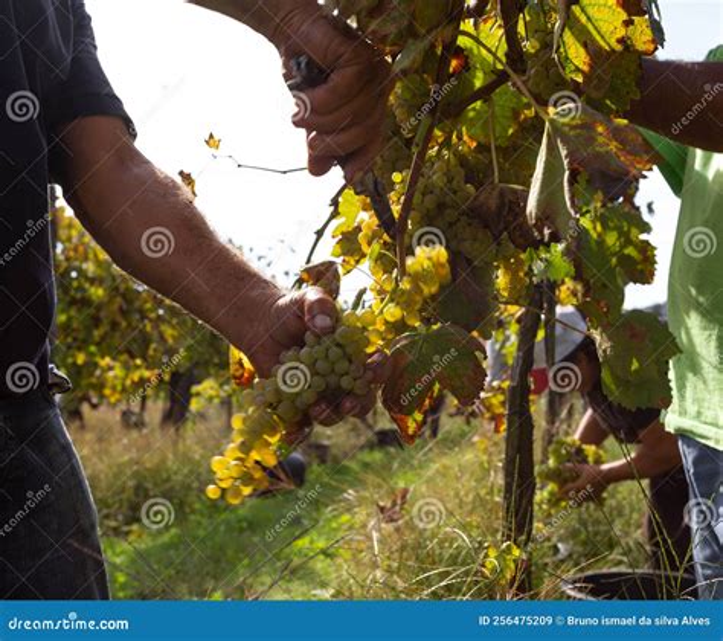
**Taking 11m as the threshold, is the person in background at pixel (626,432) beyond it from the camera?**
no

